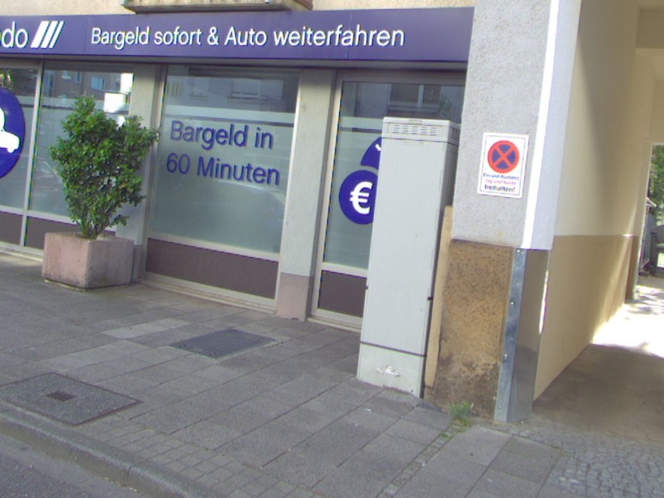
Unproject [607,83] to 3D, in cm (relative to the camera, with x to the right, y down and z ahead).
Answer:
(274, -159, 691)

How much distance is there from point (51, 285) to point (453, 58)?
469 cm

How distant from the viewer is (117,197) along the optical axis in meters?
7.33

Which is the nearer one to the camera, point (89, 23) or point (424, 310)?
point (424, 310)

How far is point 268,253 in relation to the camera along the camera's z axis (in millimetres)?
7207

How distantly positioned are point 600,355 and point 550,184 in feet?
11.7

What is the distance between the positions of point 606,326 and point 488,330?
5621mm

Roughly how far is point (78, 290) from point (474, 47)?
4673 millimetres

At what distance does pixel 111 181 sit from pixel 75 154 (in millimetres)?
678

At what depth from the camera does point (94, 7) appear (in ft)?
26.9

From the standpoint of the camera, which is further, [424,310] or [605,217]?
[605,217]

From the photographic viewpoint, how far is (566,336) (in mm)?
6317

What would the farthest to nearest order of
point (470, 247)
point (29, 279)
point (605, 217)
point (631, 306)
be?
point (631, 306) > point (605, 217) > point (29, 279) > point (470, 247)

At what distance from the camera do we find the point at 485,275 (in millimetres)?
4655

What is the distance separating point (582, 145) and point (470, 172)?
1.72 m

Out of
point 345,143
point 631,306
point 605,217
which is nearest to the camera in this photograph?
point 345,143

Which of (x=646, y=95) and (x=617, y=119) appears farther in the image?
(x=646, y=95)

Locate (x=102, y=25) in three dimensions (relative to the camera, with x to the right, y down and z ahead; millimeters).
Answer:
(-2518, -2355, 7479)

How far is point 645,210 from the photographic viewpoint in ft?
45.6

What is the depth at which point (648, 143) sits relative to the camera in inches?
541

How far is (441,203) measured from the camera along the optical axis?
4.85m

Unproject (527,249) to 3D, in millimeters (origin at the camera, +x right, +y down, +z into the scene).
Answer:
(1272, -4, 4586)

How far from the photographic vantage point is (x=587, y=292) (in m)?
7.31
